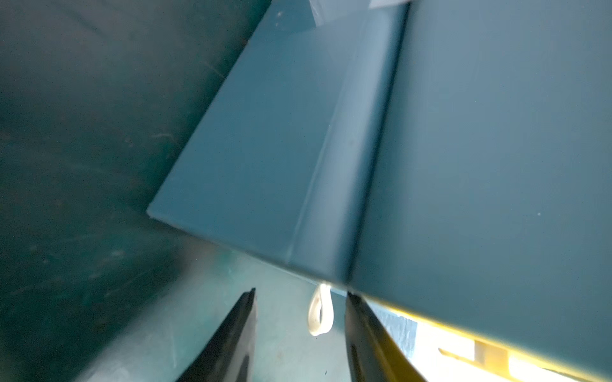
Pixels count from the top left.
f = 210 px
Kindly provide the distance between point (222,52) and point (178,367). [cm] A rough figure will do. 13
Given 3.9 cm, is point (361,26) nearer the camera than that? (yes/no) No.
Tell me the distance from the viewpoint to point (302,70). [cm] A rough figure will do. 8
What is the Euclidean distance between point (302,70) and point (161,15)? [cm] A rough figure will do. 6
